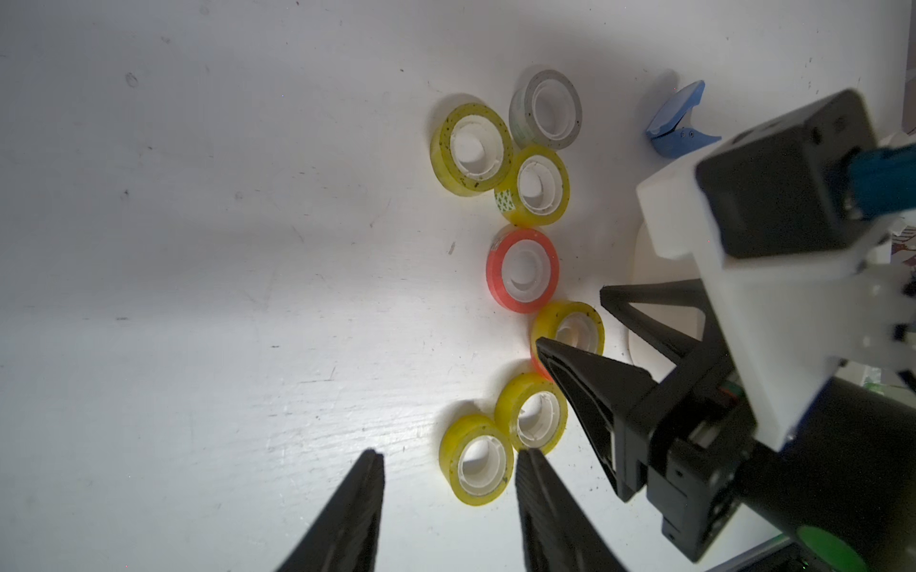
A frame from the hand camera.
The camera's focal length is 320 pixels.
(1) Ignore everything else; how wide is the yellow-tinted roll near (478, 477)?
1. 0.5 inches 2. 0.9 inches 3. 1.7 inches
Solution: 3. 1.7 inches
